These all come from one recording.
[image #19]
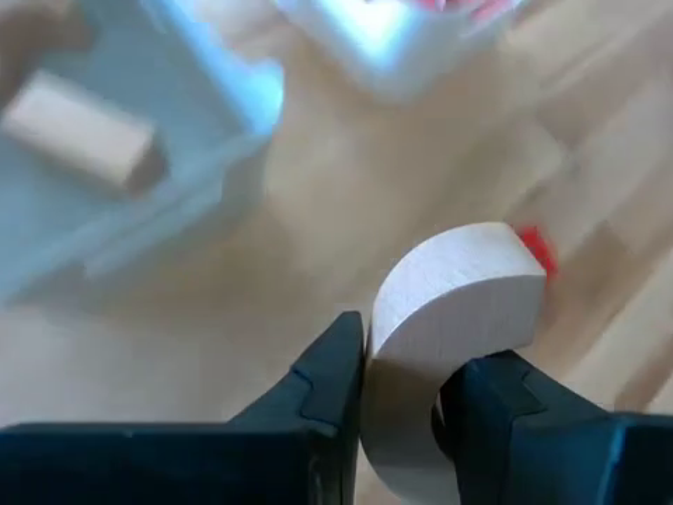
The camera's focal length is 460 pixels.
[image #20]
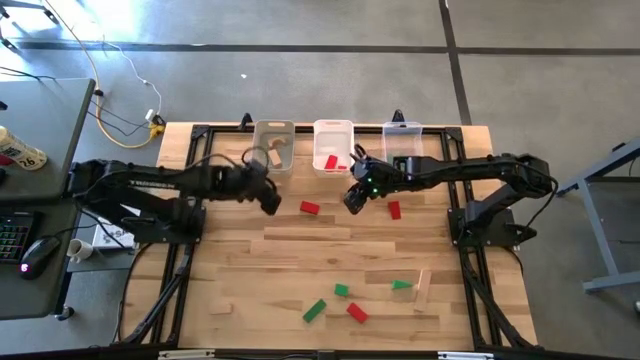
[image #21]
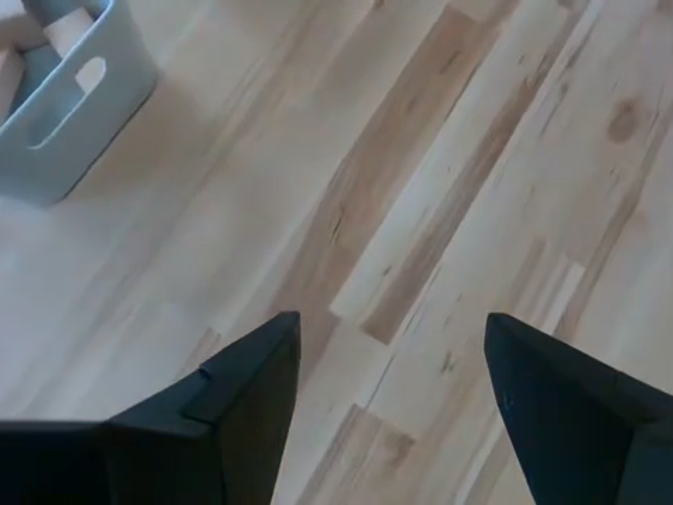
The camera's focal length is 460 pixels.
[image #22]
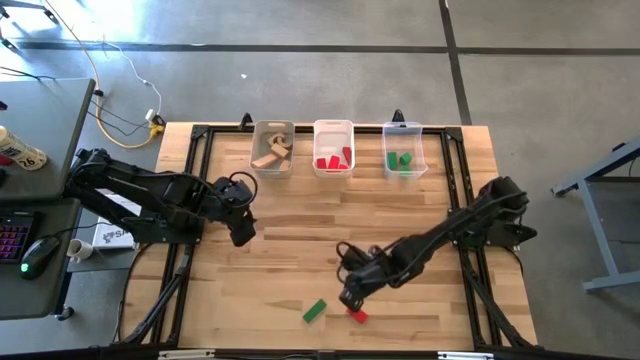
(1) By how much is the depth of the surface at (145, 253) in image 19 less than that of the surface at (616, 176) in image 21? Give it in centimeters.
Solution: 7.7
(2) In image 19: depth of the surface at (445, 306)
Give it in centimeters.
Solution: 7.7
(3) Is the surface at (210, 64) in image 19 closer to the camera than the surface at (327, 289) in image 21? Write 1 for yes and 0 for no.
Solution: 1
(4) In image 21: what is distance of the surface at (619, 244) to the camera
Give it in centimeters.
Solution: 29.9
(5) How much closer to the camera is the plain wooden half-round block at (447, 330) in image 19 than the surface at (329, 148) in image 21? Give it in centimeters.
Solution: 22.6
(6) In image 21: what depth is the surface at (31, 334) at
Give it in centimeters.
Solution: 28.0
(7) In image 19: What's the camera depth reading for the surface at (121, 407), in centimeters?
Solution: 20.8
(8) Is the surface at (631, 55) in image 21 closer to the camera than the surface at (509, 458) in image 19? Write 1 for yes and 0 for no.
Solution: 0
